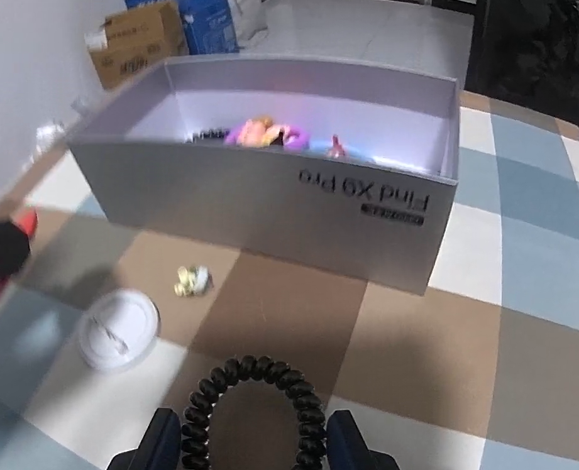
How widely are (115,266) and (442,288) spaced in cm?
16.4

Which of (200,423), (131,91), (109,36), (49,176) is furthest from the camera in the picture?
(109,36)

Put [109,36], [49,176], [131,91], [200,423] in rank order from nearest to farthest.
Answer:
[200,423]
[131,91]
[49,176]
[109,36]

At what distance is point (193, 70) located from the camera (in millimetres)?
230

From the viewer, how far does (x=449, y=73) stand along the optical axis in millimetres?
1269

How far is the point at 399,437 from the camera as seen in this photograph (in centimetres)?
12.2

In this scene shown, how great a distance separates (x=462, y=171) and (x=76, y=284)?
0.766ft

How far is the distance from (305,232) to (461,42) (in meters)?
1.83

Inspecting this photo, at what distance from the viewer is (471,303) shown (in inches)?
6.26

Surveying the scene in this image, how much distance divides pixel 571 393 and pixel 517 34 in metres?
0.42

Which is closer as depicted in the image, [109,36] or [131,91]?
[131,91]

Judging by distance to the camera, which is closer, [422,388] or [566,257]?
[422,388]

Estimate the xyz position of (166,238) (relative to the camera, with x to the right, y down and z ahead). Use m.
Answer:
(-0.065, 0.001, 0.202)

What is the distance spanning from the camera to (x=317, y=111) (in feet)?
0.74

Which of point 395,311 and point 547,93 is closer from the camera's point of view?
point 395,311

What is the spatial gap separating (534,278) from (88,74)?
1306 mm

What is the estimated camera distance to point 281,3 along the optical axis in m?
2.02

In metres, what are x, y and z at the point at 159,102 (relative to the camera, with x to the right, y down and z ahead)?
(-0.082, -0.091, 0.237)

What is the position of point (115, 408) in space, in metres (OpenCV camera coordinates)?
(-0.072, 0.069, 0.137)

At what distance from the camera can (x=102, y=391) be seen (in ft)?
0.47

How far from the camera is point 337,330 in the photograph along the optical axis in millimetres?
156

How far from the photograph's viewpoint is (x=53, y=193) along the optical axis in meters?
0.25

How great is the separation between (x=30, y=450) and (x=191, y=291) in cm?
10.6
